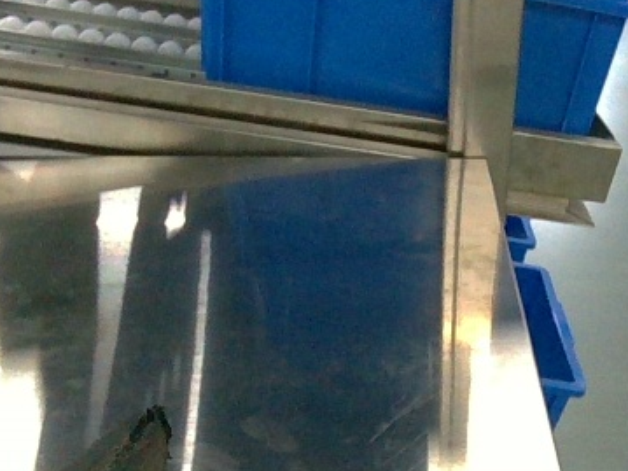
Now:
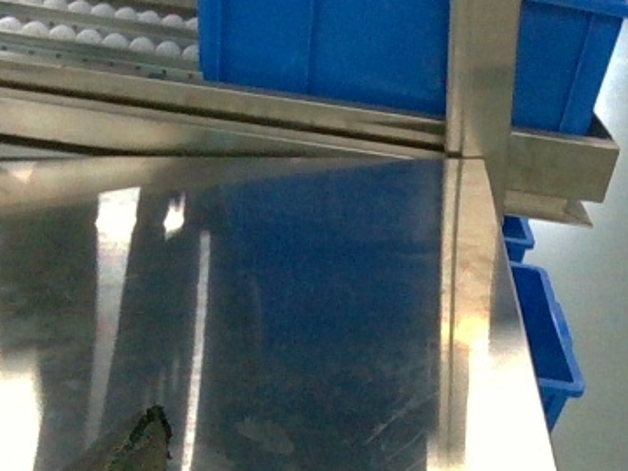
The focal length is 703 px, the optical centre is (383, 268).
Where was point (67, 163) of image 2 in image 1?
[69, 162]
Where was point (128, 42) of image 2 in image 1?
[131, 42]
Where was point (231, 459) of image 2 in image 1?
[235, 458]
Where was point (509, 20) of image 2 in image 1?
[512, 20]
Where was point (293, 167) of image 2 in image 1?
[295, 166]
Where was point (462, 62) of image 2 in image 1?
[465, 61]
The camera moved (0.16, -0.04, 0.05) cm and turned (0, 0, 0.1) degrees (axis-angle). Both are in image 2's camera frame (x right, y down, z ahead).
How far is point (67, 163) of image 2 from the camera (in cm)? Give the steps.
Match in image 1: (69, 162)
Lens distortion: small
Without the rotation = (69, 162) rotated by (0, 0, -0.1) degrees = (69, 163)
Disparity in x = 69 - 67 = 2 px, too small to triangulate
Depth ≈ 73.2 cm
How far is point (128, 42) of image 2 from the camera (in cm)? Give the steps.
Match in image 1: (131, 42)
Lens distortion: small
Without the rotation = (131, 42) rotated by (0, 0, -0.1) degrees = (131, 42)
Disparity in x = 131 - 128 = 3 px, too small to triangulate
Depth ≈ 97.6 cm
